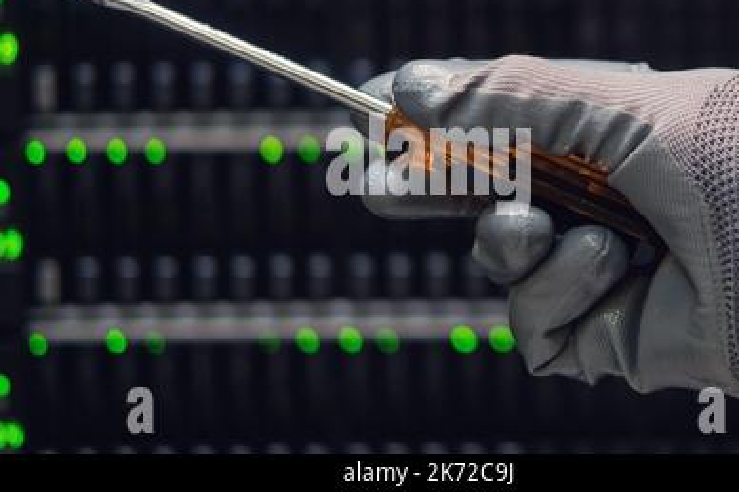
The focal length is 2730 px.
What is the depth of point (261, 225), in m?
1.030
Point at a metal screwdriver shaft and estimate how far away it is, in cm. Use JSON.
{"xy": [221, 42], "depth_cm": 76.3}
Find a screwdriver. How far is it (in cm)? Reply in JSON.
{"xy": [545, 166], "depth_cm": 78.5}
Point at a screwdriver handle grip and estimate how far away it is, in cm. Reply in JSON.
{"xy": [545, 180], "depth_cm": 78.5}
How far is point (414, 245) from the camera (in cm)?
102.7
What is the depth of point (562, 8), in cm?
101.9
